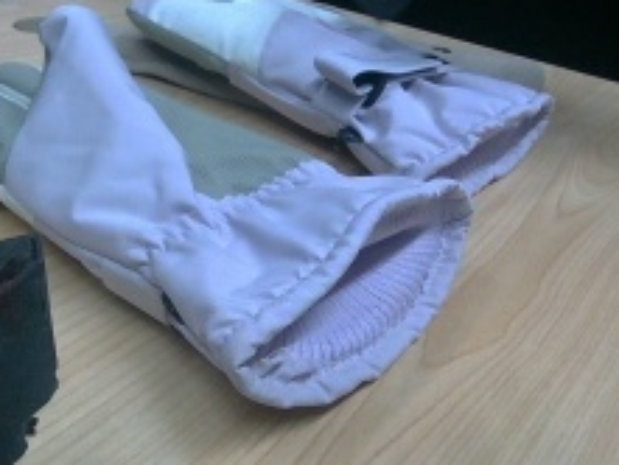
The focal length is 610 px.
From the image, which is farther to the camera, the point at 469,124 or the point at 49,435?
the point at 469,124

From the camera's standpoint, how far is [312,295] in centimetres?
15.4

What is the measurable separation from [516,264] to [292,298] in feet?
0.406

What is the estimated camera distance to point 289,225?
0.173 meters

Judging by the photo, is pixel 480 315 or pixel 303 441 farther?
pixel 480 315

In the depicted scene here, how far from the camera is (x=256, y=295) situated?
153mm

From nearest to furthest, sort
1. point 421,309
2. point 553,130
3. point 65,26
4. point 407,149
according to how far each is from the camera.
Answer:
point 421,309 → point 65,26 → point 407,149 → point 553,130

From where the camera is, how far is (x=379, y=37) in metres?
0.326

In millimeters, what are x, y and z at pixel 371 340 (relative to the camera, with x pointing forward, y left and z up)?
(179, -18, -32)

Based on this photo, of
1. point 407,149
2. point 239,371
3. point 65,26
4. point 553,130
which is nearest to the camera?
point 239,371

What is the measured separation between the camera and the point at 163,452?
0.151m

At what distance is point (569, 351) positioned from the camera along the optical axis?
0.657 ft

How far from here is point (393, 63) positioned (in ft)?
0.942

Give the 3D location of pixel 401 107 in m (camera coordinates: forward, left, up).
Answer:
(0.274, -0.041, 0.056)

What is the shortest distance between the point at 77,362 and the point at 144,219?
0.151 ft

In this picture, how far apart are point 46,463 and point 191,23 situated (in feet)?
0.847

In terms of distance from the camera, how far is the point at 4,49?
0.399m

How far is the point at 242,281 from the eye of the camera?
159 millimetres

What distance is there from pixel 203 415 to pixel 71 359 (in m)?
0.044

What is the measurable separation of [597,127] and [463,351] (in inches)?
9.68

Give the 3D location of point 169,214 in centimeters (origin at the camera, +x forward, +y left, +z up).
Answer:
(18.2, 4.2, 0.5)

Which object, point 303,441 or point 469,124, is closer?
point 303,441
